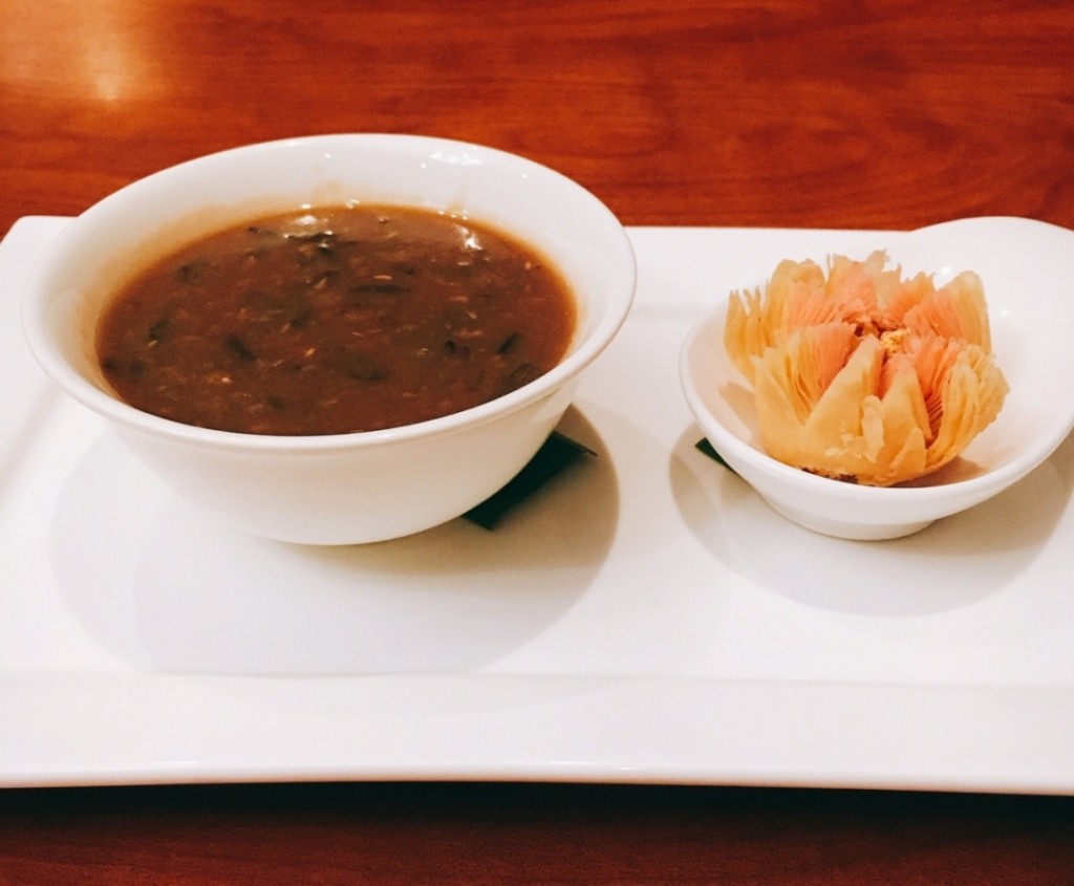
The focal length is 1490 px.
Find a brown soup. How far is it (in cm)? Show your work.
Position in the image: (336, 322)
Endpoints: (97, 345), (574, 303)
Size in the image = sqrt((574 - 97)^2 + (345 - 303)^2) = 479 px
Actual size ≈ 9.2 cm
Distance = focal length * actual size / size in the image = 1490 * 9.2 / 479 = 28.6 cm
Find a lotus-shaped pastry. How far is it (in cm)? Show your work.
Position in the image: (865, 367)
Endpoints: (724, 338), (1005, 395)
Size in the image = sqrt((1005 - 724)^2 + (395 - 338)^2) = 287 px
Actual size ≈ 5.4 cm
Distance = focal length * actual size / size in the image = 1490 * 5.4 / 287 = 28.0 cm
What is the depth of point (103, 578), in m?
0.282
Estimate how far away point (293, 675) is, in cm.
26.2
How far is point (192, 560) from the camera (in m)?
0.285
